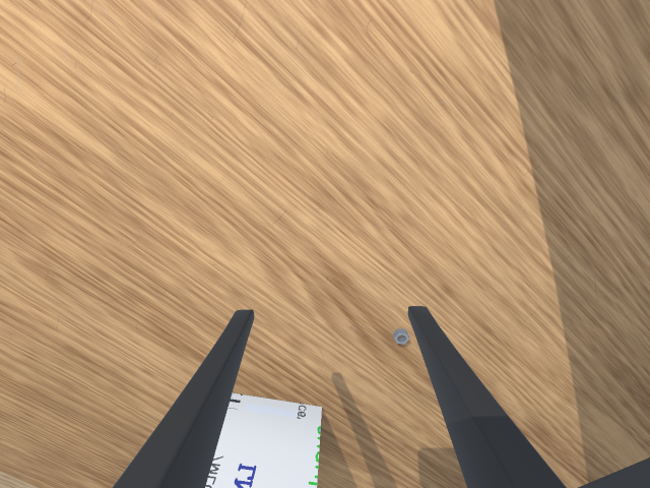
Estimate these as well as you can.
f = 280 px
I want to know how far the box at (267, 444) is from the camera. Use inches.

about 8.1 inches

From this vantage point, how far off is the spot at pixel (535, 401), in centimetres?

about 22.7 centimetres

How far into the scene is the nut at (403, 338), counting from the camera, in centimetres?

about 20.6 centimetres

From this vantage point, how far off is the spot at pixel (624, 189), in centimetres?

about 16.0 centimetres

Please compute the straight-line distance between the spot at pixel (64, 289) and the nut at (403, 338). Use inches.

about 9.9 inches

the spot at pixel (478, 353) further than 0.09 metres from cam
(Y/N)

Y

